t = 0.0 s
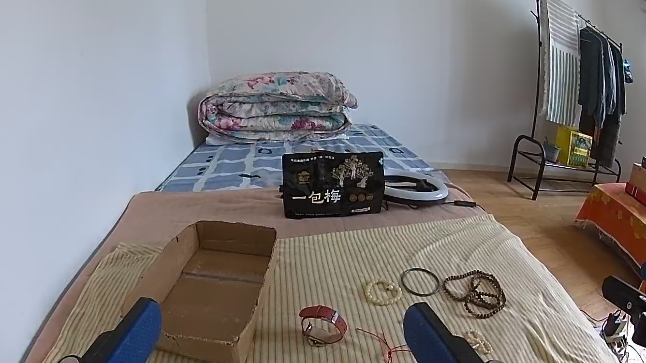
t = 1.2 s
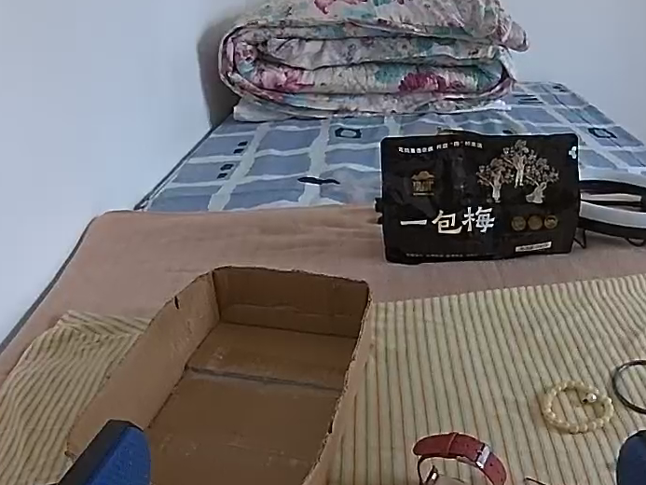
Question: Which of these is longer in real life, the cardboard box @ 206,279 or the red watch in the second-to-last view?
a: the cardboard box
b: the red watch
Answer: a

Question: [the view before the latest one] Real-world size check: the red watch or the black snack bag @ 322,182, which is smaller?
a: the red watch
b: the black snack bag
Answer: a

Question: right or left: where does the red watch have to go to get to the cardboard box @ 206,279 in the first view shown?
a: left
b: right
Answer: a

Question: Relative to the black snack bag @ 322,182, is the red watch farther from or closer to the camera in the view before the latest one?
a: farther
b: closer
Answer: b

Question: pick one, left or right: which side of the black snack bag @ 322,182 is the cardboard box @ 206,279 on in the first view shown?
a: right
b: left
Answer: b

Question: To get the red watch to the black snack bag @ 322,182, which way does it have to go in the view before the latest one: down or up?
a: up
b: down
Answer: a

